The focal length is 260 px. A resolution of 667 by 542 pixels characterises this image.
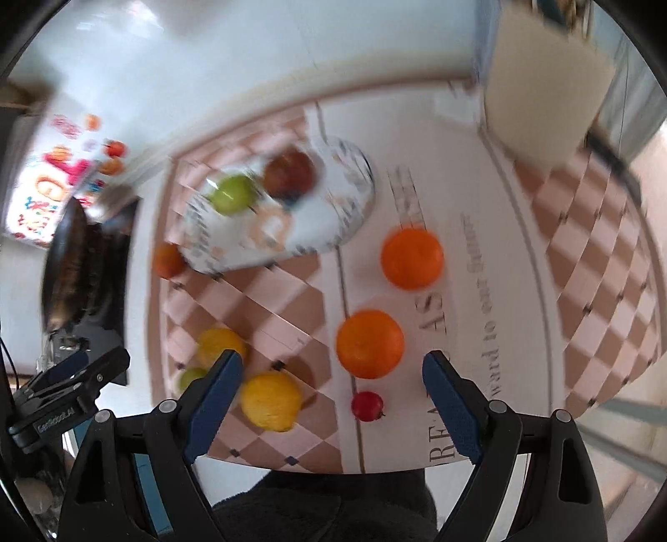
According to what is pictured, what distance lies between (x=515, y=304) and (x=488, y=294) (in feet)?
0.12

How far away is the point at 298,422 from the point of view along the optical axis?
0.26 metres

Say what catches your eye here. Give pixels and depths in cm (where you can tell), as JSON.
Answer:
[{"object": "patterned white plate", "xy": [325, 225], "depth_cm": 28.8}, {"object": "red apple", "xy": [290, 173], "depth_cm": 26.2}, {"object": "green apple", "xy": [232, 194], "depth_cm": 28.2}, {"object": "cream box", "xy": [546, 84]}]

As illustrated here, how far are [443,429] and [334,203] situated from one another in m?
0.28

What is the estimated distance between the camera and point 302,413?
0.854 feet

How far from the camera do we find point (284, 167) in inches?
10.23

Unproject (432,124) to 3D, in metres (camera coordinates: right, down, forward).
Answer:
(0.143, -0.222, 0.291)

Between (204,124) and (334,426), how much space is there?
20.95 inches

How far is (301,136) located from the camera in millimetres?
342

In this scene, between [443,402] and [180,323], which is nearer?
[443,402]

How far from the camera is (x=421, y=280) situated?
222 millimetres

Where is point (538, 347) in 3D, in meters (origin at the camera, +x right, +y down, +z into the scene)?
(0.226, 0.071, 0.207)

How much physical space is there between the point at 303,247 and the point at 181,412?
0.738 ft

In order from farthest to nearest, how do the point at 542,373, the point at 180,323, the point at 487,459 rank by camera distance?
the point at 180,323, the point at 542,373, the point at 487,459

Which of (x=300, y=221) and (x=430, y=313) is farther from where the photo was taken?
(x=300, y=221)

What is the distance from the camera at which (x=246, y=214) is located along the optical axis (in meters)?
0.33

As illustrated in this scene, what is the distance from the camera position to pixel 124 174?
1.392 ft

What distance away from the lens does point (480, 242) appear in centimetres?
24.8
